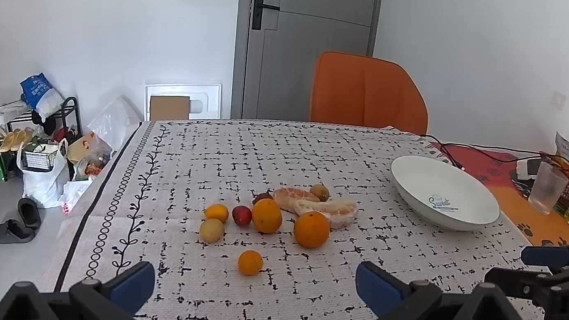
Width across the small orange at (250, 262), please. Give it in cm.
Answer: 2.5 centimeters.
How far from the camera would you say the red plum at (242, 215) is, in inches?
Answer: 13.9 inches.
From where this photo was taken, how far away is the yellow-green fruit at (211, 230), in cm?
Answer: 32.8 centimeters.
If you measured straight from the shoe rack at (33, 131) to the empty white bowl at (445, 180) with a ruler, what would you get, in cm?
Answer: 208.4 centimeters.
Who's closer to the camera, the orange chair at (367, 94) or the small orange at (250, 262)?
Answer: The small orange.
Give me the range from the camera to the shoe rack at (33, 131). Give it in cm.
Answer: 153.7 centimeters.
